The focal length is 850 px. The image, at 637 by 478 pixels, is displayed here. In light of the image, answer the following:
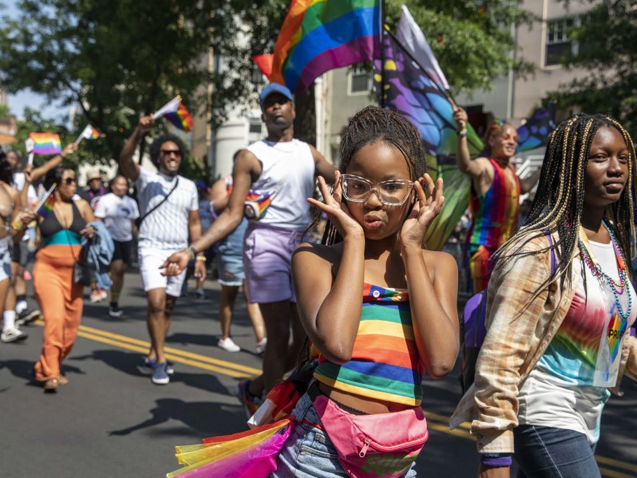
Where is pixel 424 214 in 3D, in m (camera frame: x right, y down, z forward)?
(0.30, -0.07, 2.44)

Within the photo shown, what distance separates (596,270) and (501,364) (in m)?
0.50

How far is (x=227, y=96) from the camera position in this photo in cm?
1927

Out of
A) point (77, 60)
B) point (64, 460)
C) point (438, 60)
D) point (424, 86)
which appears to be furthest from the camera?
point (77, 60)

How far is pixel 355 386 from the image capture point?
2415 mm

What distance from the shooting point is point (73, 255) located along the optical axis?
7.81m

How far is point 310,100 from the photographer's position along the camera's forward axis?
13894 mm

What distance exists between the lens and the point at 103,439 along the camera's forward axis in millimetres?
5717

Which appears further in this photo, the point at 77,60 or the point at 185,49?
the point at 77,60

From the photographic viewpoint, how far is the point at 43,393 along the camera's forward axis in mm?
7090

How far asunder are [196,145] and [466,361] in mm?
38513

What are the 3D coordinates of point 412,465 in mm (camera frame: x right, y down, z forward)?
(283, 680, 2551)

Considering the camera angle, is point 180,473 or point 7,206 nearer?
point 180,473

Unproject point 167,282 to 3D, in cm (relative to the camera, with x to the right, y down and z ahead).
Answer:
(-137, 40, 770)

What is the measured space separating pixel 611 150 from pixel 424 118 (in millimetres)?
3504

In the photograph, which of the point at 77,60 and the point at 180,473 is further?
the point at 77,60

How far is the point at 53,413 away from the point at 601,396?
4740 millimetres

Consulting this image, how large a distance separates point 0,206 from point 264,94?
2362 millimetres

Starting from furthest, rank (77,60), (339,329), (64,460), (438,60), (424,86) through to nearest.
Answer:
(77,60)
(438,60)
(424,86)
(64,460)
(339,329)

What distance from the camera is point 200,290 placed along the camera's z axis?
1480 cm

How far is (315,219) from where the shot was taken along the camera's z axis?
2.97 meters

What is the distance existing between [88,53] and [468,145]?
18.6 metres

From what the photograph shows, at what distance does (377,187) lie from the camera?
2.53m
